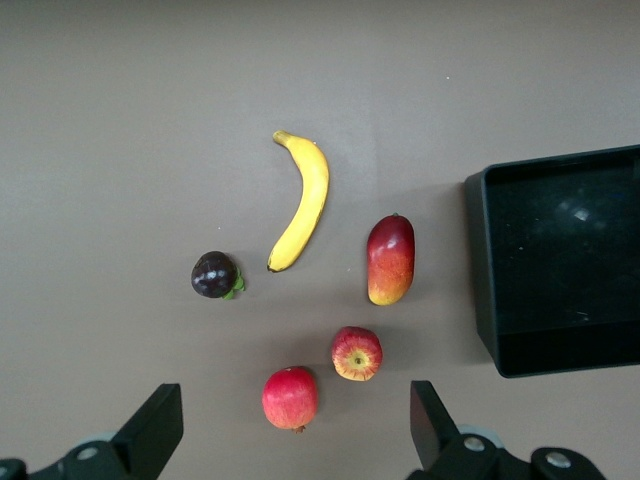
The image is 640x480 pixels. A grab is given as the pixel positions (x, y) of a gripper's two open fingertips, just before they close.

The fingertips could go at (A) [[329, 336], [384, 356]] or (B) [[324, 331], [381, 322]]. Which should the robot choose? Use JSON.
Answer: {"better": "A", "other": "slips"}

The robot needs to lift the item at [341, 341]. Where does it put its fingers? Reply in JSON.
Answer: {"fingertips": [[325, 356], [387, 344]]}

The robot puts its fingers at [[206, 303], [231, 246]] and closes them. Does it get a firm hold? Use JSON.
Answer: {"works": true}

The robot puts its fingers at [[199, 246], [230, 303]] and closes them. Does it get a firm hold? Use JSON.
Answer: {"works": true}

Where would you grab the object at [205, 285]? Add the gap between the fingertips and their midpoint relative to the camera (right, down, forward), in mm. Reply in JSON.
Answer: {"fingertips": [[200, 248], [232, 300]], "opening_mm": 84, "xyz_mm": [-144, 41, 525]}

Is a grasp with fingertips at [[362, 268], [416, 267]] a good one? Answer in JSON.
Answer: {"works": true}

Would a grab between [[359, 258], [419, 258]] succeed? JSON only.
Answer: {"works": true}

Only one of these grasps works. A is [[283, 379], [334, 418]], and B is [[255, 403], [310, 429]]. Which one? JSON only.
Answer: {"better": "B", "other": "finger_hits_object"}

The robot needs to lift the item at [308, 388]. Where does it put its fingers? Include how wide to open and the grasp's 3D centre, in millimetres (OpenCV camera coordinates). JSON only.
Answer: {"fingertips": [[258, 390], [322, 403]], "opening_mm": 90, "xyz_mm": [-45, 209, 530]}

